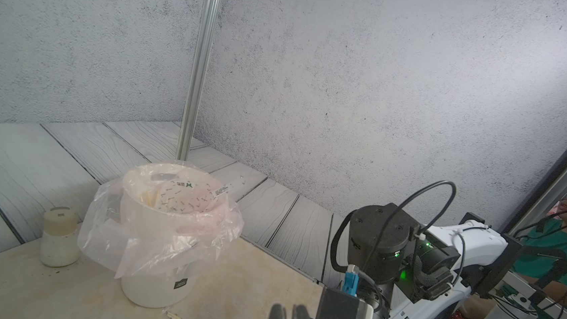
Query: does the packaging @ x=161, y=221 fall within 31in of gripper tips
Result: yep
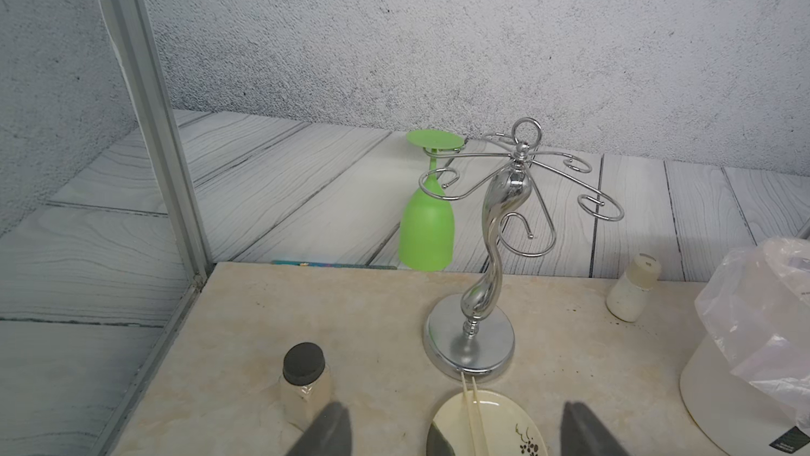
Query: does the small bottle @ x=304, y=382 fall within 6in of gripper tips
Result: nope
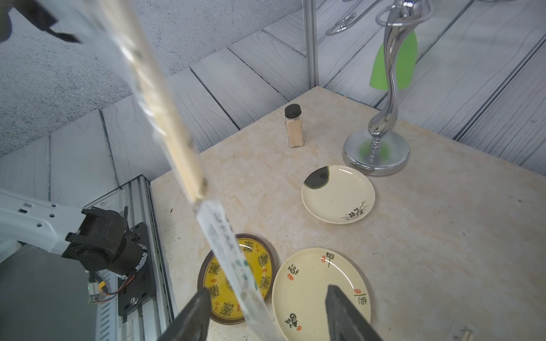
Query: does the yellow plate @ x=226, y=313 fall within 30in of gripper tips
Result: yep
